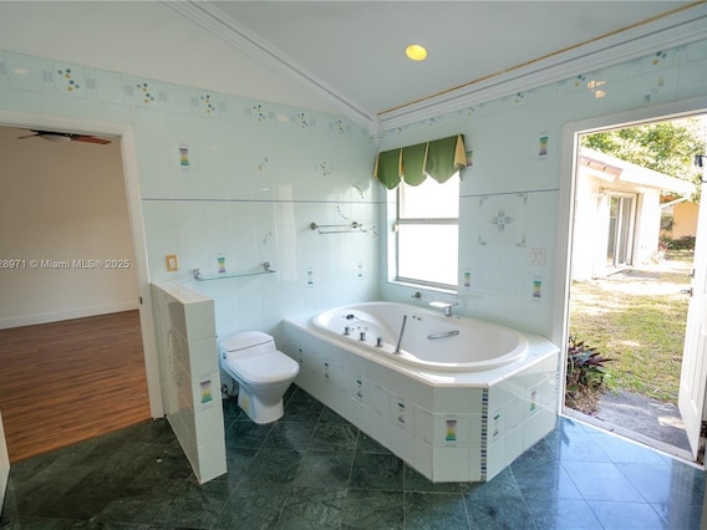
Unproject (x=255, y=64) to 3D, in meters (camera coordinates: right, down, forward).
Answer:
(-0.72, -1.50, 2.70)

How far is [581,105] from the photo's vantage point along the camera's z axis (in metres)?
2.11

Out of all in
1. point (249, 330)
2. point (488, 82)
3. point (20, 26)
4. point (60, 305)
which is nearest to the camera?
point (20, 26)

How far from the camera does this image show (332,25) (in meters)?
2.26

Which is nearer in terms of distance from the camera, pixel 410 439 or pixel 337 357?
pixel 410 439

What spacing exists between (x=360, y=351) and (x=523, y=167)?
1677 millimetres

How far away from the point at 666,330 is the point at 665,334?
13 cm

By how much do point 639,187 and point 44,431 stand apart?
8243mm

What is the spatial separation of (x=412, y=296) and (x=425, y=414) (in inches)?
61.7

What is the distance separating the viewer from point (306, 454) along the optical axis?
2174 millimetres

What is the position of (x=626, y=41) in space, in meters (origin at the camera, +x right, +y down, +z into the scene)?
(1.47, -1.20, 1.86)

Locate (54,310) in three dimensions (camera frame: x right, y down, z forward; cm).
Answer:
(-404, 62, 502)

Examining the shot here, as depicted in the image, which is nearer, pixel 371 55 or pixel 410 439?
pixel 410 439

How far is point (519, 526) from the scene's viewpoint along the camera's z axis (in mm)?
1595

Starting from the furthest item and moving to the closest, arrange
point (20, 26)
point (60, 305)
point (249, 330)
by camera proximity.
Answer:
point (60, 305)
point (249, 330)
point (20, 26)

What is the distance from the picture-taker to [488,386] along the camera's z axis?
5.97 ft

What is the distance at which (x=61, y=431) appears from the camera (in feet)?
8.22

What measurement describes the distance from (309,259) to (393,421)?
1.59 metres

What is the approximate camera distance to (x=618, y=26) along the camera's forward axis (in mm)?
1836

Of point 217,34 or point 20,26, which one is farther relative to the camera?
point 217,34

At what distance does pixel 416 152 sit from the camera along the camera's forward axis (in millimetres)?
3096

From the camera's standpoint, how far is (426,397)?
1.91 meters

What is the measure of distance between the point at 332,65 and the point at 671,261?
8329 mm
